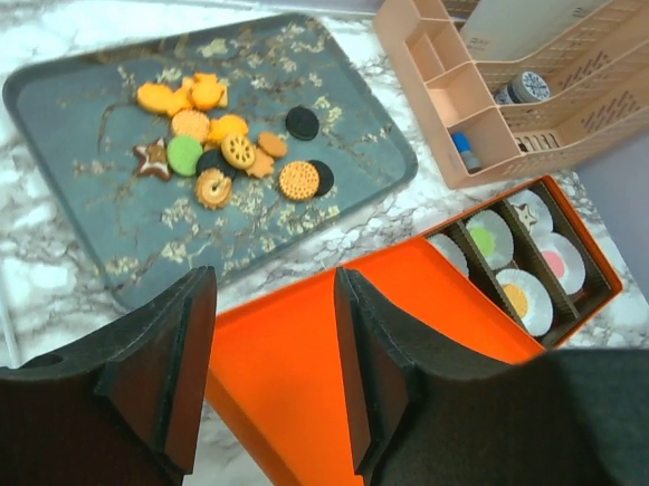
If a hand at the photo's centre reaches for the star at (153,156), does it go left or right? left
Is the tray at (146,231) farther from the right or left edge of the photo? right
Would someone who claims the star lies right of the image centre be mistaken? yes
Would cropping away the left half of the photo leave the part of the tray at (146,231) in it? no
